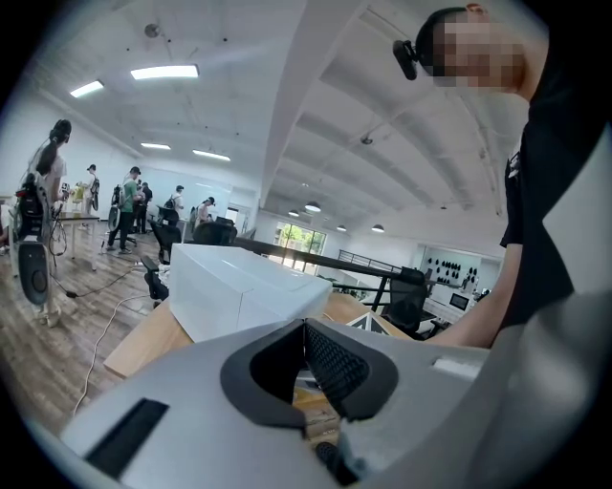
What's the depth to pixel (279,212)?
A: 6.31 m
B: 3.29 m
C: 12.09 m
A

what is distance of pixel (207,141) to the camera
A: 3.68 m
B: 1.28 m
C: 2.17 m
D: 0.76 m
A

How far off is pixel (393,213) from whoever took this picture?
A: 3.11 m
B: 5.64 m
B

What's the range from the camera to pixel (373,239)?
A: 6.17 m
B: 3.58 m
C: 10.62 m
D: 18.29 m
A

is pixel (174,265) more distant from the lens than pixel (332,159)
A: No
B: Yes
A

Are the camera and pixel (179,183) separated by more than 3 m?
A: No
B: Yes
B

